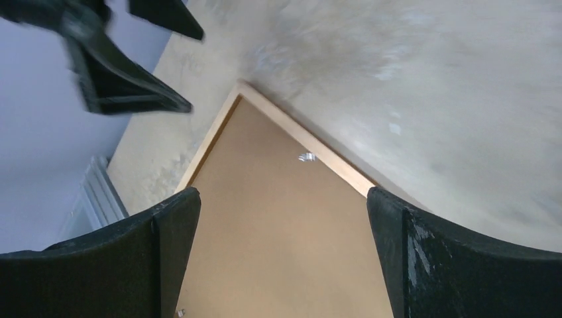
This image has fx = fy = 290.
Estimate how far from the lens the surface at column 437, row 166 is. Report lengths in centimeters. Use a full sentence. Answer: The surface at column 437, row 166 appears at a camera distance of 24.8 centimeters.
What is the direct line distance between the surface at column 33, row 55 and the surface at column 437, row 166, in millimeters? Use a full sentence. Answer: Measured in 3D, the distance from the surface at column 33, row 55 to the surface at column 437, row 166 is 576 millimeters.
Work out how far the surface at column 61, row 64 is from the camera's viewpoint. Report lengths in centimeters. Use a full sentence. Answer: The z-distance from the camera to the surface at column 61, row 64 is 46.5 centimeters.
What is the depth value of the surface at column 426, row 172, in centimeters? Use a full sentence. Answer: The distance between the lens and the surface at column 426, row 172 is 25.2 centimeters.
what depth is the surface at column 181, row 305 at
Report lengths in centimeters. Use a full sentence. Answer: From the viewpoint of this photo, the surface at column 181, row 305 is 40.3 centimeters away.
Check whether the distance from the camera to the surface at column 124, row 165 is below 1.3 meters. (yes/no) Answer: Yes.
